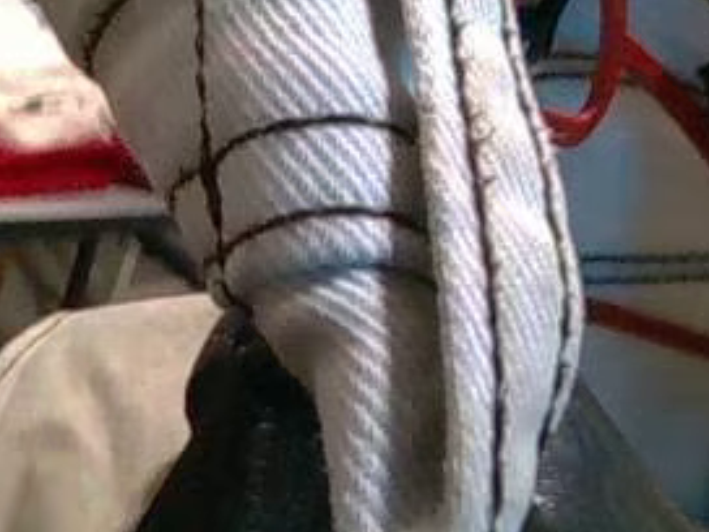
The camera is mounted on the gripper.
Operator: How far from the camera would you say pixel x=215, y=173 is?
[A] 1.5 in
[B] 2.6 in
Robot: [B]
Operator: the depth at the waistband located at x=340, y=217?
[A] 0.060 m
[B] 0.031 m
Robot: [A]
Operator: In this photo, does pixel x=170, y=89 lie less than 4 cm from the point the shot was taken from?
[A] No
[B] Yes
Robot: [A]
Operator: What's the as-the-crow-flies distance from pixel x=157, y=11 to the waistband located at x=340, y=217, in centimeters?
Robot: 2.1 cm
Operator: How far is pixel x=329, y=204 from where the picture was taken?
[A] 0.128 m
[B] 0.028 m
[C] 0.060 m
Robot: [C]
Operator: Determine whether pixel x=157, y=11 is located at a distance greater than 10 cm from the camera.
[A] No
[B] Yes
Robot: [A]
